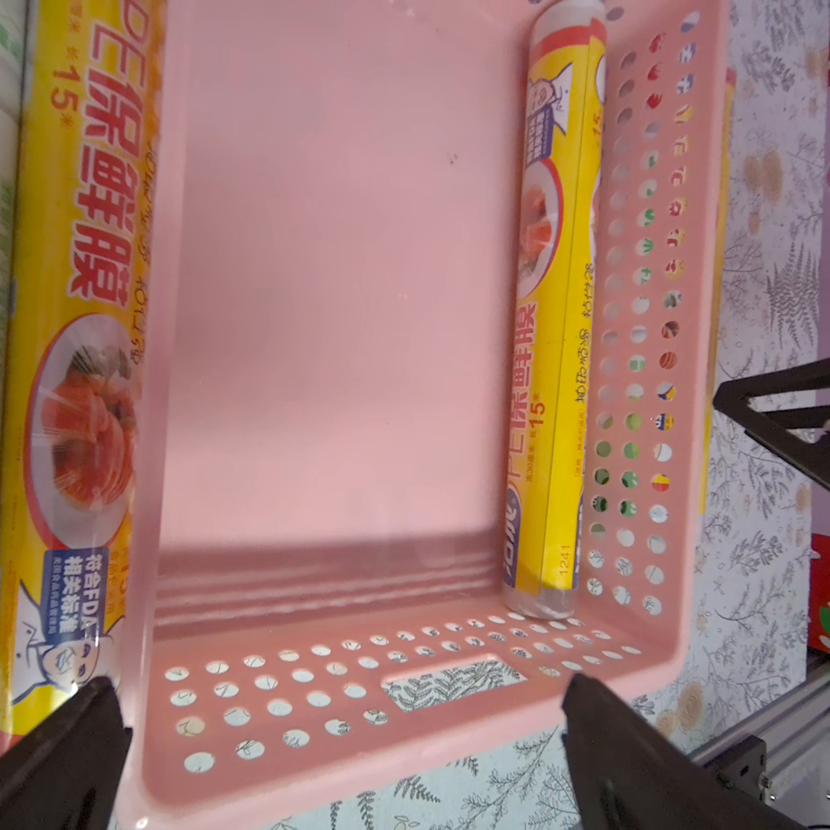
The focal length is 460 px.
[INFO] Vertical end effector aim correction toward the perforated pink plastic basket at x=346, y=111 (wrist cam): Up
[INFO] TCP advance needed to reach the perforated pink plastic basket at x=346, y=111: 7.8in
